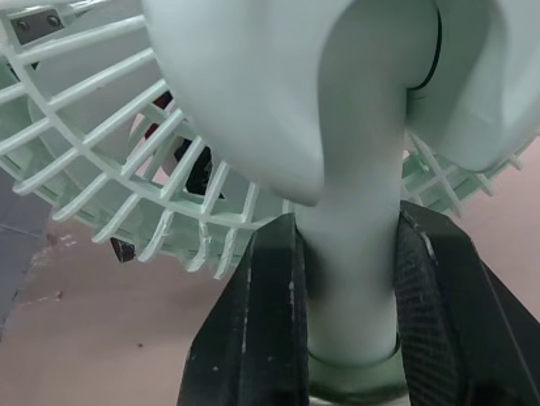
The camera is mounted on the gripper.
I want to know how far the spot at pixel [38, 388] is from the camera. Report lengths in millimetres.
236 mm.
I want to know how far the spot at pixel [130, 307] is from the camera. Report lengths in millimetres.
263 mm.
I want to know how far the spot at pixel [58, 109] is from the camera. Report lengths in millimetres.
87 mm.
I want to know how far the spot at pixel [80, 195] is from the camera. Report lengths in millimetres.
92 mm.
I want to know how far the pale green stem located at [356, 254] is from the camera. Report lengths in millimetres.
84 mm.
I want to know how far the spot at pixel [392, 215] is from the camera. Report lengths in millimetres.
82 mm.
